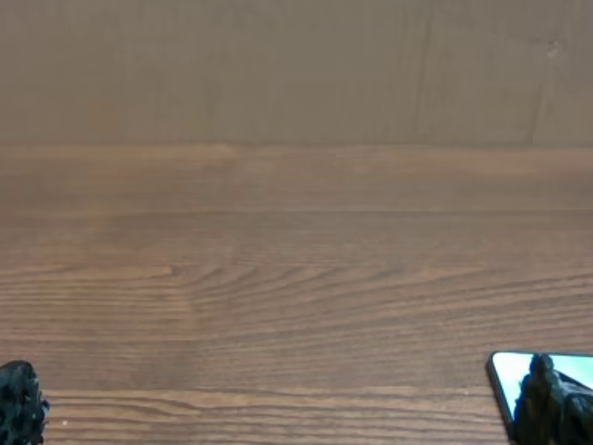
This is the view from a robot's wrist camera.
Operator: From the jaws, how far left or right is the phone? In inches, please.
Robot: 7.2 inches to the right
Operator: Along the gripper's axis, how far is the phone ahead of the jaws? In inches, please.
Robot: around 6.2 inches
